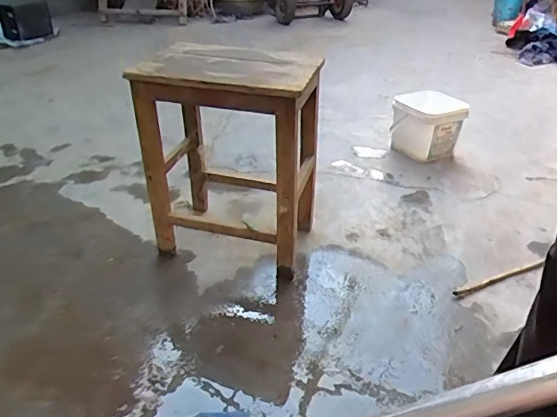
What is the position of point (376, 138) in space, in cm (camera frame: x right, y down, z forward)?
(39.6, -28.4, 191.0)

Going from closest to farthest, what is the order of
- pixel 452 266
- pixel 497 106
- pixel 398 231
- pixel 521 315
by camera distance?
pixel 521 315 < pixel 452 266 < pixel 398 231 < pixel 497 106

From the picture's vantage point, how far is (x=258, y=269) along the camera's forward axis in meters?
1.126

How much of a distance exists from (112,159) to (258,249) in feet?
2.582

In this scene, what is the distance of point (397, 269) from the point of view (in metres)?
1.161

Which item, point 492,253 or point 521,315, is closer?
point 521,315

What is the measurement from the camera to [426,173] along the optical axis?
161.0 centimetres

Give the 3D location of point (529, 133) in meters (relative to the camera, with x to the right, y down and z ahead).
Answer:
(1.100, -0.330, 2.066)

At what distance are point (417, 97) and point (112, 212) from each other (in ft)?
3.776

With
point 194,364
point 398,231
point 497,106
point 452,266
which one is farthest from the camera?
point 497,106

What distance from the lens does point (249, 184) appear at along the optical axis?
50.49 inches

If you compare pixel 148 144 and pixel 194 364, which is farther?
pixel 148 144

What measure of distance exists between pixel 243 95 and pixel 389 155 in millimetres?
984

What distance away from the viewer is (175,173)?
146.9 cm

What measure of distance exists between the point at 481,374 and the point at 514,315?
19.9 centimetres

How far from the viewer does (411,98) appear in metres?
1.749

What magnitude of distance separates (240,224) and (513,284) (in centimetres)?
65.4

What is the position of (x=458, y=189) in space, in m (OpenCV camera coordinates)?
(0.570, -0.059, 1.492)

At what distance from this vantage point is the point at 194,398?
2.664 ft

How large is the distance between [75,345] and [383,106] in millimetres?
1905

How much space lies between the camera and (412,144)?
1.743 metres

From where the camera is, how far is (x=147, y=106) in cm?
96.6
